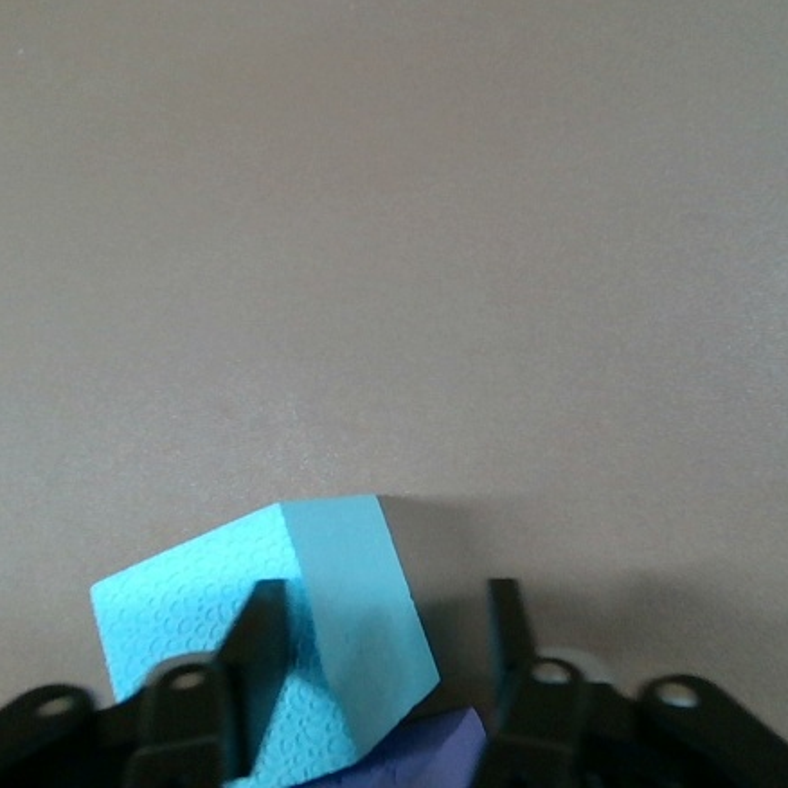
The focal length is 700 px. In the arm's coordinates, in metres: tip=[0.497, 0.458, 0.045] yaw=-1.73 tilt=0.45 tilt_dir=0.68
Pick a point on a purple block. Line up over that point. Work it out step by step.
Purple block: at (430, 752)
Where the gripper would land: (449, 584)
Offset right in the picture ≈ 0.006 m, after correcting for the viewing angle (in raw pixels, the point is left of the landing spot)
Offset up in the picture ≈ -0.036 m
Picture right, in the arm's axes = (cos(yaw), sin(yaw)) = (cos(-1.73), sin(-1.73)) = (-0.159, -0.987)
Picture up, in the arm's axes = (-sin(yaw), cos(yaw)) = (0.987, -0.159)
Move = offset right × picture right + offset up × picture up = 0.006 × (-0.159, -0.987) + (-0.036) × (0.987, -0.159) = (-0.036, 0.000) m
Goal = tip + move = (0.497, 0.458) + (-0.036, 0.000) = (0.461, 0.458) m
Length of the move = √((-0.036)² + 0.000²) = 0.036 m
Already lined up (within 0.02 m)? 0.036 ≥ 0.02, so no
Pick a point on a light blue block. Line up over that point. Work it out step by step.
Light blue block: at (366, 666)
Where the gripper would land: (449, 584)
Offset right in the picture ≈ -0.005 m
Offset up in the picture ≈ -0.012 m
Picture right, in the arm's axes = (cos(yaw), sin(yaw)) = (cos(-1.73), sin(-1.73)) = (-0.159, -0.987)
Picture up, in the arm's axes = (-sin(yaw), cos(yaw)) = (0.987, -0.159)
Move = offset right × picture right + offset up × picture up = -0.005 × (-0.159, -0.987) + (-0.012) × (0.987, -0.159) = (-0.011, 0.007) m
Goal = tip + move = (0.497, 0.458) + (-0.011, 0.007) = (0.486, 0.465) m
Length of the move = √((-0.011)² + 0.007²) = 0.013 m
Already lined up (within 0.02 m)? 0.013 < 0.02, so yes
